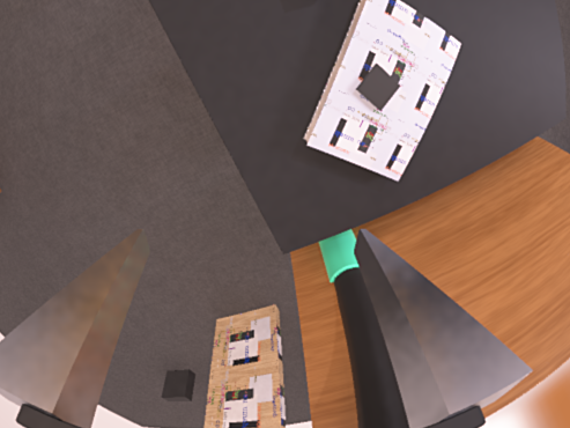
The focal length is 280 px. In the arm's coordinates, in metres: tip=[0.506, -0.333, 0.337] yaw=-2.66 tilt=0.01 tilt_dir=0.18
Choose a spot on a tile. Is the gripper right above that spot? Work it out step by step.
Tile: pixel (378, 87)
Going straight down, the gripper lands at: (254, 97)
Gap right in the picture ≈ 0.168 m
Gap up in the picture ≈ 0.027 m
Picture right, in the arm's axes = (cos(yaw), sin(yaw)) = (cos(-2.66), sin(-2.66)) = (-0.886, -0.463)
Picture up, in the arm's axes = (-sin(yaw), cos(yaw)) = (0.463, -0.886)
Move = gap right × picture right + gap up × picture up = 0.168 × (-0.886, -0.463) + 0.027 × (0.463, -0.886) = (-0.136, -0.102) m
Goal = tip + move = (0.506, -0.333) + (-0.136, -0.102) = (0.370, -0.435) m
Distance to move = √((-0.136)² + (-0.102)²) = 0.170 m
Lined up (within 0.02 m)? 0.170 ≥ 0.02, so no
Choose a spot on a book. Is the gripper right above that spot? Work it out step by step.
Book: pixel (406, 63)
Going straight down, the gripper lands at: (254, 97)
Gap right in the picture ≈ 0.212 m
Gap up in the picture ≈ 0.066 m
Picture right, in the arm's axes = (cos(yaw), sin(yaw)) = (cos(-2.66), sin(-2.66)) = (-0.886, -0.463)
Picture up, in the arm's axes = (-sin(yaw), cos(yaw)) = (0.463, -0.886)
Move = gap right × picture right + gap up × picture up = 0.212 × (-0.886, -0.463) + 0.066 × (0.463, -0.886) = (-0.157, -0.157) m
Goal = tip + move = (0.506, -0.333) + (-0.157, -0.157) = (0.349, -0.490) m
Distance to move = √((-0.157)² + (-0.157)²) = 0.222 m
Lined up (within 0.02 m)? 0.222 ≥ 0.02, so no
